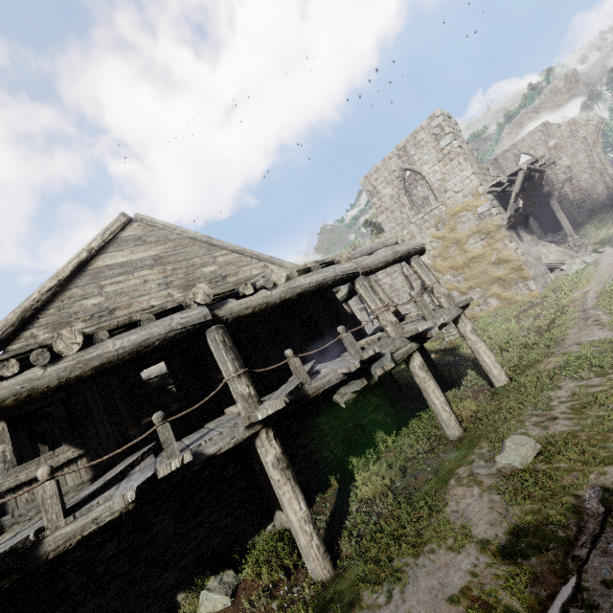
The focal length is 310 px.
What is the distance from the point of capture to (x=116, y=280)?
26.1 ft

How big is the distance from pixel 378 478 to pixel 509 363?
656cm

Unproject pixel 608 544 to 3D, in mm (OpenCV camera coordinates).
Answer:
(3349, 2638, 3396)

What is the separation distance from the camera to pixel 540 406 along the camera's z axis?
648 centimetres

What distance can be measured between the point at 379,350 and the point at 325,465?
3.64m

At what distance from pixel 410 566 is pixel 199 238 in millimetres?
8782

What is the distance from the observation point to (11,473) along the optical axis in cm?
564

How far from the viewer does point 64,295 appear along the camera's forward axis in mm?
7379

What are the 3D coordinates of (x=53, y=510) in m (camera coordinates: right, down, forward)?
(-3.37, 2.72, 4.08)

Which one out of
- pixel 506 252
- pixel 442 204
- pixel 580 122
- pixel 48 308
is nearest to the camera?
pixel 48 308

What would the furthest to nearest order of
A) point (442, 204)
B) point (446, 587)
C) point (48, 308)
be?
point (442, 204) → point (48, 308) → point (446, 587)

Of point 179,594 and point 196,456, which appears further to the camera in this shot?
point 179,594

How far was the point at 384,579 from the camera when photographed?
426 cm

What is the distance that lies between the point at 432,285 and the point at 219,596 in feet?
28.7

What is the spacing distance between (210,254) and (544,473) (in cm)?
896

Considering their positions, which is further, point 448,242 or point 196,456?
point 448,242

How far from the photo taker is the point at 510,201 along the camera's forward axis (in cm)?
1526

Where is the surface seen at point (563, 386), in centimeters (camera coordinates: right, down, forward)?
(580, 180, 691)

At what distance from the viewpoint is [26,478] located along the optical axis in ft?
18.6

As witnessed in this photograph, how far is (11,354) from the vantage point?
15.7 ft

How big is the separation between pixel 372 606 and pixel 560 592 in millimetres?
2143

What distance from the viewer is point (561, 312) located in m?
11.8

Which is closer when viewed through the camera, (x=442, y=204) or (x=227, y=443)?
(x=227, y=443)
